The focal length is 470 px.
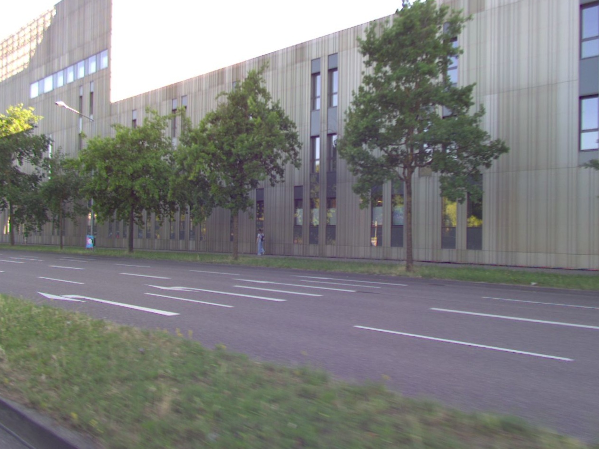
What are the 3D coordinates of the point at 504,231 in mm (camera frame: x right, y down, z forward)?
(9693, 300, 22562)

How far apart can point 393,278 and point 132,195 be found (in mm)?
20112

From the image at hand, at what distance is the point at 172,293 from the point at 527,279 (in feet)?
35.2

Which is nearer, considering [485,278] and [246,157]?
[485,278]

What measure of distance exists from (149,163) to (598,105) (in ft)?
78.3

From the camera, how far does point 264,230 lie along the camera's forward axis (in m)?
32.4

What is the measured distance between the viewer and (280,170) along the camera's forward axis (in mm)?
27688

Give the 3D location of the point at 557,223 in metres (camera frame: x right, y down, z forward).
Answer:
(11.43, -0.06, 21.13)

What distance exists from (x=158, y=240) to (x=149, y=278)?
25.8 m

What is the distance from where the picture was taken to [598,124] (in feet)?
74.0

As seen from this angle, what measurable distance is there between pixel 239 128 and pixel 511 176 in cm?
1335

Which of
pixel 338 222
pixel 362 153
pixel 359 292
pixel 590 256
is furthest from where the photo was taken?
pixel 338 222

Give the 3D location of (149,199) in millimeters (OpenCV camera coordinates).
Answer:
(-9080, -1486, 28605)

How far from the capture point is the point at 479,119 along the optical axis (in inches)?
665

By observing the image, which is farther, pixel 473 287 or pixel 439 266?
pixel 439 266

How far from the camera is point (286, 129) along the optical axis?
2554cm

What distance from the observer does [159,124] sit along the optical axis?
3181cm

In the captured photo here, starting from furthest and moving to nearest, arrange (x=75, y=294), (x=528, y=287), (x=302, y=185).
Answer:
(x=302, y=185), (x=528, y=287), (x=75, y=294)

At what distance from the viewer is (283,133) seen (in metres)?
23.1

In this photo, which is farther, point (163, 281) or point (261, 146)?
point (261, 146)

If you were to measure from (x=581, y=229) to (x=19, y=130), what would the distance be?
42605mm

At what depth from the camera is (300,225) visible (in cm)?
3081

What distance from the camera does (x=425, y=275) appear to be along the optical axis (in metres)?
16.5
